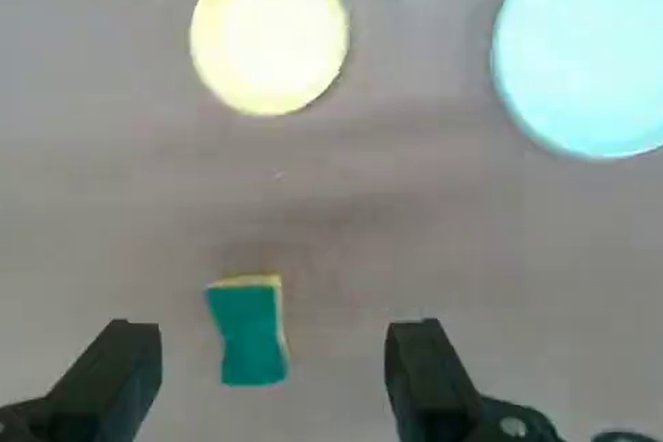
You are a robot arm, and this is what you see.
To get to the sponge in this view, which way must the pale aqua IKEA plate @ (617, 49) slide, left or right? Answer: left
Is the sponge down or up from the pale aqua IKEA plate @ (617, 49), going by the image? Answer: down
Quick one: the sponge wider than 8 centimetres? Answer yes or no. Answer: No
